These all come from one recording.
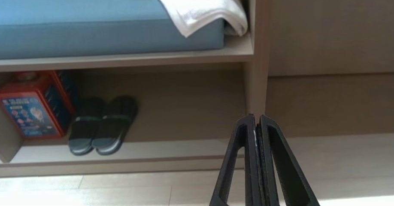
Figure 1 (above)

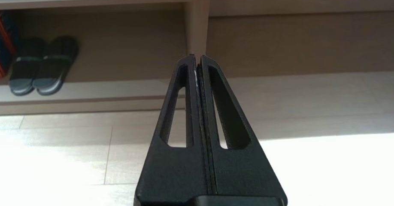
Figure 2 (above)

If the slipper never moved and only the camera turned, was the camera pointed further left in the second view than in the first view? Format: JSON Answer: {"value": "no"}
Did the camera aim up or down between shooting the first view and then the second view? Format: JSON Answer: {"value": "down"}
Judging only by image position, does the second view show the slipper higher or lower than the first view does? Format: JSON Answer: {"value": "higher"}
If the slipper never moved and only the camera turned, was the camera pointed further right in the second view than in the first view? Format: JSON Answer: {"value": "yes"}
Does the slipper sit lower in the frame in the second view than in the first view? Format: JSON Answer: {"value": "no"}
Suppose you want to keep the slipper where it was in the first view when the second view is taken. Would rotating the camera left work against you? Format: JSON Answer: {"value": "no"}
